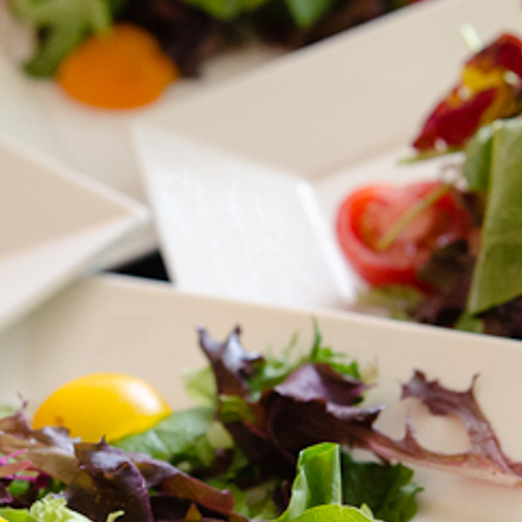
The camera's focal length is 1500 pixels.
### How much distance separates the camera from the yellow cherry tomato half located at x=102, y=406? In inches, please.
13.6in.

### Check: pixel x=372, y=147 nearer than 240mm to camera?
No

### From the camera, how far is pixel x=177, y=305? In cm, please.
That's 39.1cm.

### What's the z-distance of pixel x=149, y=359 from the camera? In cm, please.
39.0cm, roughly.

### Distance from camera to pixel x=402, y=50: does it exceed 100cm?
No

